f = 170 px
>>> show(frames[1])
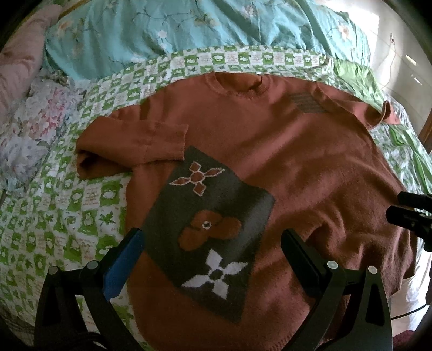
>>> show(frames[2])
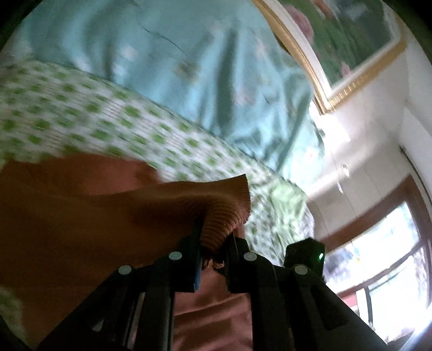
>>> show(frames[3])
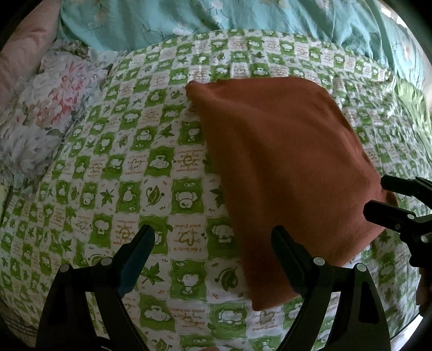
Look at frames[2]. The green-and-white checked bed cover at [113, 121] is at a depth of 10.2 inches.
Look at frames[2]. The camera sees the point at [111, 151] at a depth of 10.0 inches.
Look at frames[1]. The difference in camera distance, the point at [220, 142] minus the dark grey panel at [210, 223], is 3.0 inches.
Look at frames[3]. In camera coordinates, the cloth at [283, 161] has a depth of 6.1 inches.
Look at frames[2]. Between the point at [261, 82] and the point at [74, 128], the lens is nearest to the point at [74, 128].
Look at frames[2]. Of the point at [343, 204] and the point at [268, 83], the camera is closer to the point at [268, 83].
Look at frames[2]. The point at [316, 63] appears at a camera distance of 17.5 inches.
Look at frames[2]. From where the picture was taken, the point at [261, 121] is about 16.0 inches away.
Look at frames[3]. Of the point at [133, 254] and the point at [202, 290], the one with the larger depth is the point at [202, 290].
